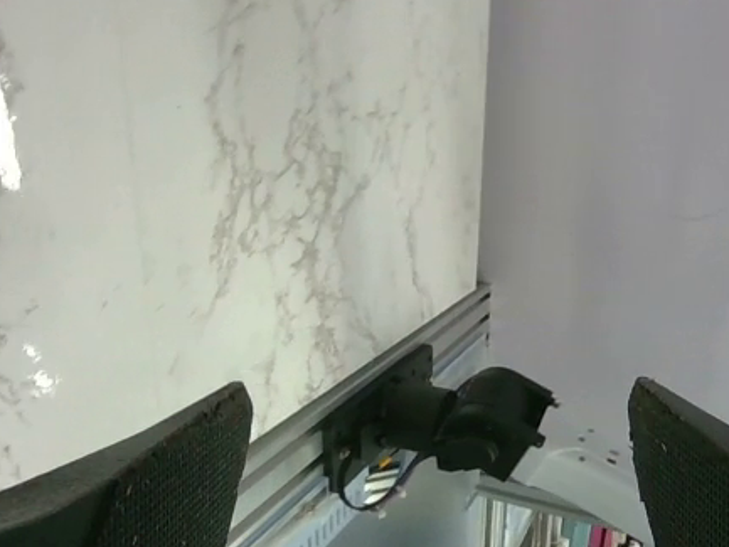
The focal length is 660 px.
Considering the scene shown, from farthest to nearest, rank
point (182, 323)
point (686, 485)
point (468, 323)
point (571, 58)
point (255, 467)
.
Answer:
point (468, 323)
point (571, 58)
point (255, 467)
point (182, 323)
point (686, 485)

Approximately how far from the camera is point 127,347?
35.3cm

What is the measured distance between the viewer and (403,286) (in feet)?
2.09

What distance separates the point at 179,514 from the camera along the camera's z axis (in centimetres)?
11.0

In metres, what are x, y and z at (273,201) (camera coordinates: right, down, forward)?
(-0.058, -0.047, 0.444)

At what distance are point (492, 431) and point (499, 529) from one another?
62.4 centimetres

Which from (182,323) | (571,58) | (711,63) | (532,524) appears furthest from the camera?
(532,524)

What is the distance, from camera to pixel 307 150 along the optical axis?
0.47 m

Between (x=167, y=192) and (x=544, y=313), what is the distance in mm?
591

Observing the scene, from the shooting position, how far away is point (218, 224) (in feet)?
1.32

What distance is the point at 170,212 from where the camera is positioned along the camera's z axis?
1.210 ft

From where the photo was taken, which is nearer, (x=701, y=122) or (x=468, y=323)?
(x=701, y=122)

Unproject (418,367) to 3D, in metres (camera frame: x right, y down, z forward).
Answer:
(0.055, 0.096, 0.665)

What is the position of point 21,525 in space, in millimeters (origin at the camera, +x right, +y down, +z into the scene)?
(-38, 28, 76)

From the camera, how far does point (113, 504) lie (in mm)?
90

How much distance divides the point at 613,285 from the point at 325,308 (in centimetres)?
43.0

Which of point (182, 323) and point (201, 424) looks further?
point (182, 323)

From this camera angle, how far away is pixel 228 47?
392 millimetres

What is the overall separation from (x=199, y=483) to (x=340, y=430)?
0.43 m

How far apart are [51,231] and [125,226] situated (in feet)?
0.13

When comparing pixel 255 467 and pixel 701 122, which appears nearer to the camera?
pixel 255 467

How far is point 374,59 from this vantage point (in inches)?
21.05

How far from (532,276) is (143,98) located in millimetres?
595
